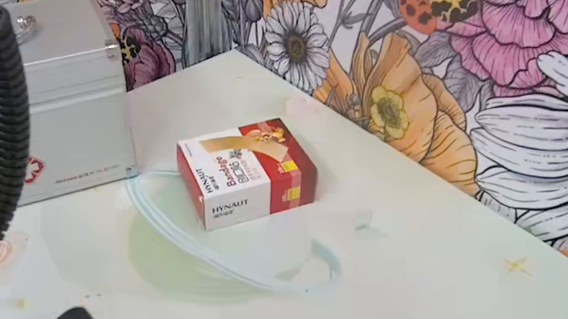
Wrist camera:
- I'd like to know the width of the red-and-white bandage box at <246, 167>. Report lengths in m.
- 0.137 m
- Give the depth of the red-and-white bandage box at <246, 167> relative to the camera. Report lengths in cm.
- 60.3 cm
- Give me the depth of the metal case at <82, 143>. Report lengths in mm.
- 622 mm
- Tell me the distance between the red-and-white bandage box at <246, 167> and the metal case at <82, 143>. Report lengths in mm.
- 187 mm
